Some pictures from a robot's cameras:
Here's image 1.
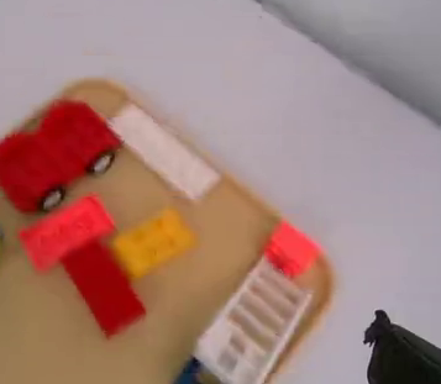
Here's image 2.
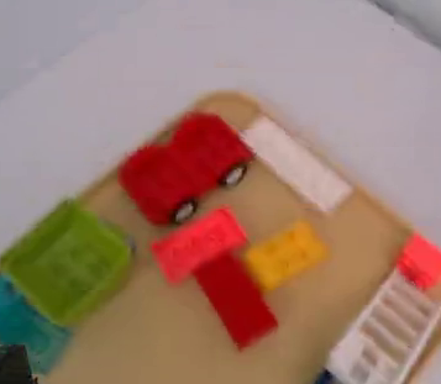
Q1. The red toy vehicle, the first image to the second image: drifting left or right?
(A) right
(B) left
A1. (A) right

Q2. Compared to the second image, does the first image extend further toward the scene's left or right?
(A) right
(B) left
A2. (A) right

